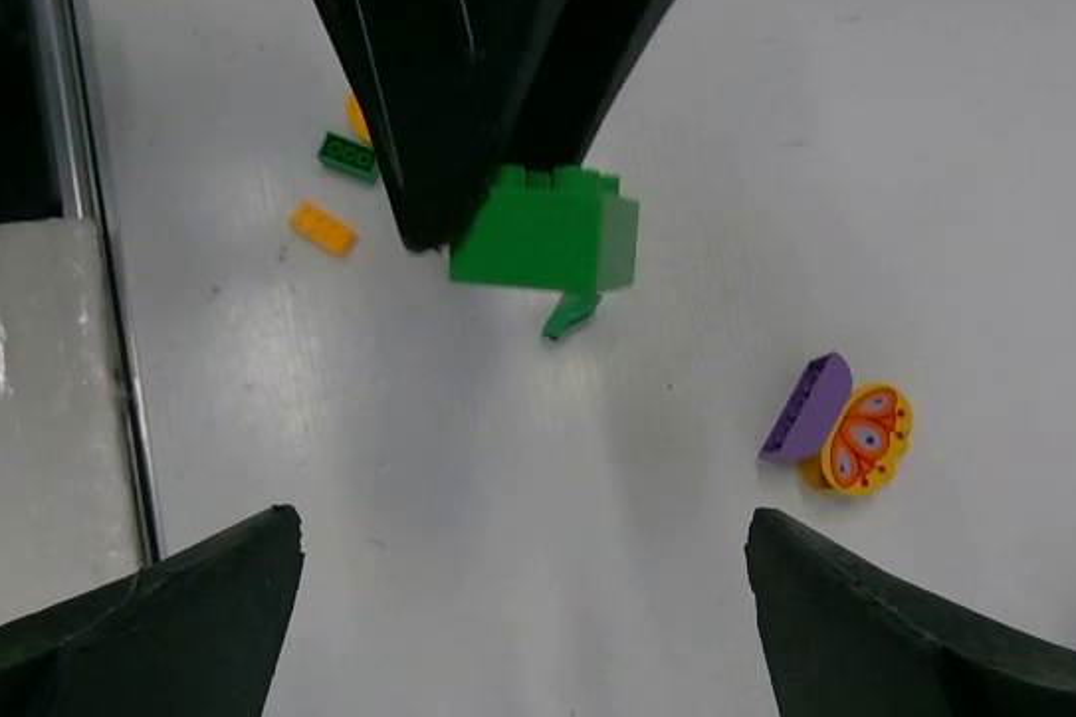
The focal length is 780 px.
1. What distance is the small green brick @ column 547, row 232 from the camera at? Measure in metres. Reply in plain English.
From the lens, the small green brick @ column 547, row 232 is about 0.15 metres away.
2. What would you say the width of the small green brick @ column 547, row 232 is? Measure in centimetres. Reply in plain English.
To fit around the small green brick @ column 547, row 232, the fingers should spread 2 centimetres.
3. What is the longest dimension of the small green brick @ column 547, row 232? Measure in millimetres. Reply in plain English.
The object referred to as the small green brick @ column 547, row 232 is roughly 35 millimetres long.
